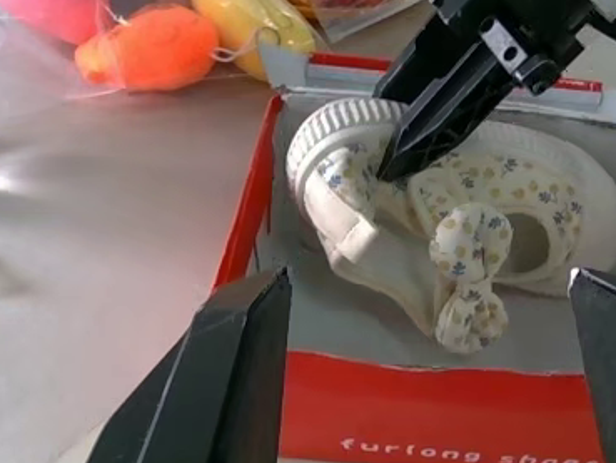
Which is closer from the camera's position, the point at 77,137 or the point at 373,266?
the point at 373,266

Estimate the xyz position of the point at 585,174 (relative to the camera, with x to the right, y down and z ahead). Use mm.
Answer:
(118, -24, 269)

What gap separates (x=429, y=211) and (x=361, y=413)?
89 mm

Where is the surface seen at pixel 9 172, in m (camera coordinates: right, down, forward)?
(-0.150, -0.029, 0.350)

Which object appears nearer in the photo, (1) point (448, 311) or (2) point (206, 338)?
(2) point (206, 338)

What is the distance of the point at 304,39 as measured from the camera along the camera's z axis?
41.0 centimetres

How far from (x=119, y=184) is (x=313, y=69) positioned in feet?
0.402

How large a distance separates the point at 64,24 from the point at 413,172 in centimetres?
22.8

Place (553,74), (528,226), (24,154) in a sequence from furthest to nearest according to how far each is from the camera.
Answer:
(24,154) → (528,226) → (553,74)

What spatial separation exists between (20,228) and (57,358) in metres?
0.077

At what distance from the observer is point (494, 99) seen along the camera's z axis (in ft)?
0.776

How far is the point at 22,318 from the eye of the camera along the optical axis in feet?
0.972

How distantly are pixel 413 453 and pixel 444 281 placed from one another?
0.065 metres

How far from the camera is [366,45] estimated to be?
0.449 meters

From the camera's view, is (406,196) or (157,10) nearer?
(406,196)

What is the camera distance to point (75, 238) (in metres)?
0.327

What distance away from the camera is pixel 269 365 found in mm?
82

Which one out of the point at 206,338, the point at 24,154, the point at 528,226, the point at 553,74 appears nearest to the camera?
the point at 206,338

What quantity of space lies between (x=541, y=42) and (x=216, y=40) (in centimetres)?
23.6

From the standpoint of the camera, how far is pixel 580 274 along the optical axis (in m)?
0.097

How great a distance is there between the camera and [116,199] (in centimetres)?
34.6

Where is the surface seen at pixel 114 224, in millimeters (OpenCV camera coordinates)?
(-94, -3, 335)

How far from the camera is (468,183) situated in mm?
265
